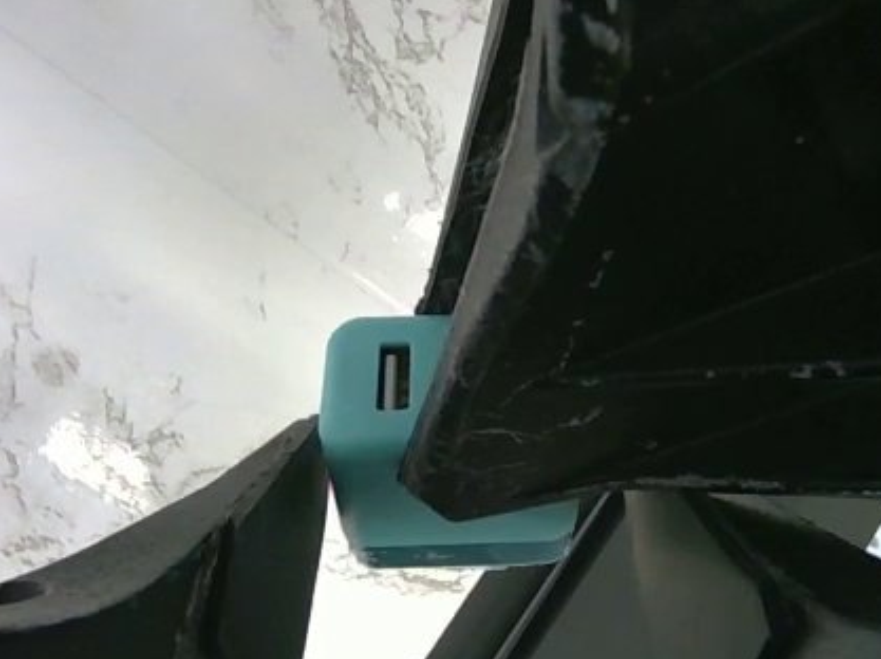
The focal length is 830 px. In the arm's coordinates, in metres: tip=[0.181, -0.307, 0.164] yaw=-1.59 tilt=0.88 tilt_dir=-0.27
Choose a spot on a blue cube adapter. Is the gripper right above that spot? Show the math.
Blue cube adapter: pixel (379, 360)
Spot straight below the gripper: (474, 435)
Gap right in the picture ~ -0.019 m
Gap up in the picture ~ 0.015 m
Picture right, in the arm's axes = (cos(yaw), sin(yaw)) = (cos(-1.59), sin(-1.59)) = (-0.019, -1.000)
Picture up, in the arm's axes = (-sin(yaw), cos(yaw)) = (1.000, -0.019)
Move = gap right * picture right + gap up * picture up = -0.019 * (-0.019, -1.000) + 0.015 * (1.000, -0.019) = (0.015, 0.019) m
Target = tip + move = (0.181, -0.307) + (0.015, 0.019) = (0.196, -0.288) m
Distance to move = sqrt(0.015**2 + 0.019**2) = 0.024 m
Lined up (within 0.02 m)? 0.024 >= 0.02, so no
